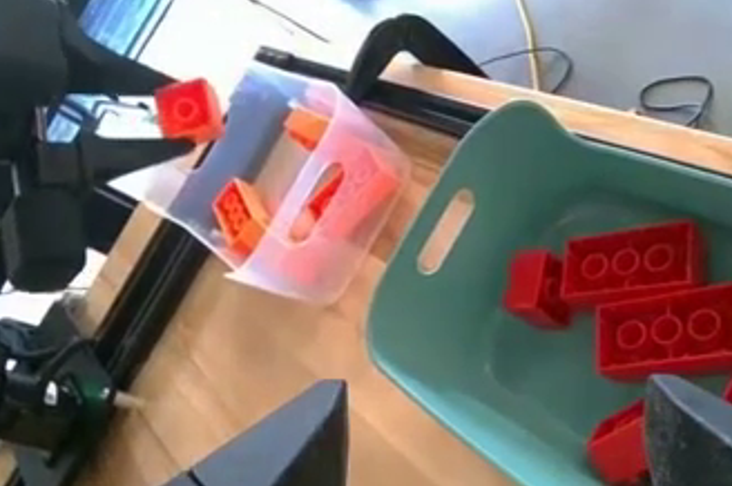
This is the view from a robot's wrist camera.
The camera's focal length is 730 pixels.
**Would the red block at (677, 333) be on the right or left hand side of a person looking over the camera's shoulder?**
right

**If a cursor moved straight across the picture from right to left, would it pass the red block at (677, 333) before the orange block at (190, 114)?**
yes

